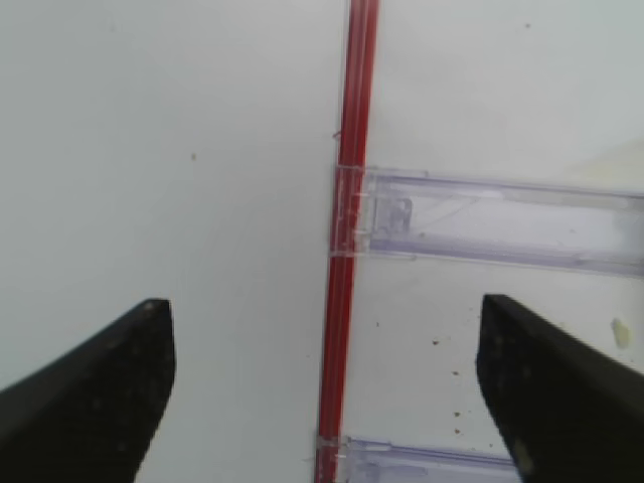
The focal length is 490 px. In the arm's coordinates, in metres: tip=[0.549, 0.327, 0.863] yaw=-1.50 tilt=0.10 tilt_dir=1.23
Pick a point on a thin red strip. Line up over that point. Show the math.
Thin red strip: at (363, 17)
Where the gripper would land: (343, 213)
Error right in the image ≈ 0.006 m
Error up in the image ≈ 0.077 m
Image right, in the arm's axes = (cos(yaw), sin(yaw)) = (cos(-1.50), sin(-1.50)) = (0.071, -0.997)
Image up, in the arm's axes = (-sin(yaw), cos(yaw)) = (0.997, 0.071)
Move = error right × image right + error up × image up = 0.006 × (0.071, -0.997) + 0.077 × (0.997, 0.071) = (0.077, -0.001) m
New position = tip + move = (0.549, 0.327) + (0.077, -0.001) = (0.626, 0.326) m
Length of the move = √(0.077² + (-0.001)²) = 0.077 m
Lined up before the move (within 0.02 m)? 0.077 ≥ 0.02, so no
